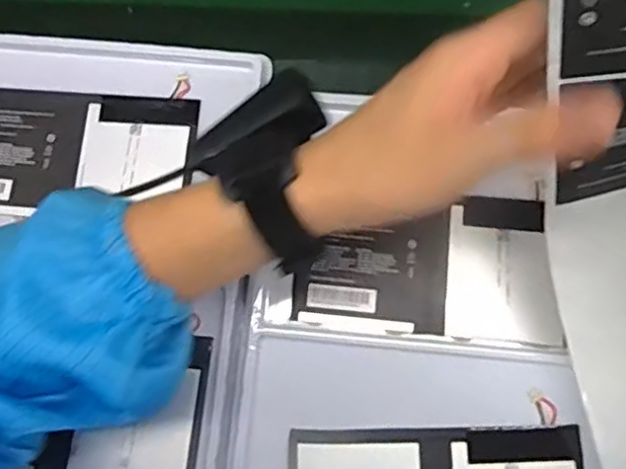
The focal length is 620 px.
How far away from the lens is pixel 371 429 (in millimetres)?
392

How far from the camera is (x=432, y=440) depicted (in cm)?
38.8

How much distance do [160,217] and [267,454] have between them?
0.187 metres

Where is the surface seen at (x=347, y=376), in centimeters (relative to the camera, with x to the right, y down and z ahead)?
(2.1, 8.6, 39.8)

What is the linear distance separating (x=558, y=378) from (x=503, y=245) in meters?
0.088

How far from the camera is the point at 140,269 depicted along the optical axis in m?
0.273

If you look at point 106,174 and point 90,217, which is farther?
point 106,174

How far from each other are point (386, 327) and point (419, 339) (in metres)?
0.021

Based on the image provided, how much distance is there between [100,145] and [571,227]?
30.6 centimetres

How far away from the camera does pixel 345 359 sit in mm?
399

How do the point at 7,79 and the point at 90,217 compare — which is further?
the point at 7,79

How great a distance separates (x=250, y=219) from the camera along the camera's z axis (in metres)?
0.268

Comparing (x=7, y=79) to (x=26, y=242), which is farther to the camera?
(x=7, y=79)

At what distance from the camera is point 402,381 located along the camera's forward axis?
1.298 ft

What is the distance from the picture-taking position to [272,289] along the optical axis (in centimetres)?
39.9

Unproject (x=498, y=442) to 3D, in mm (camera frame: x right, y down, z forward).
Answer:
(111, 123, 388)

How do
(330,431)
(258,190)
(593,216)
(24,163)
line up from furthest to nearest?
(24,163), (330,431), (593,216), (258,190)

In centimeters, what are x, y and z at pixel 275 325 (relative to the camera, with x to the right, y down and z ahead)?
(-2.3, 5.5, 39.7)

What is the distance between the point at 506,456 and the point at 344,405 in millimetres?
101

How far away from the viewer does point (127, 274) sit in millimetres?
271

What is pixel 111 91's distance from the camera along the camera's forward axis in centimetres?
44.0

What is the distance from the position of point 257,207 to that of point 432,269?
0.172m

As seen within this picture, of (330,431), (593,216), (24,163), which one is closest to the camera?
(593,216)
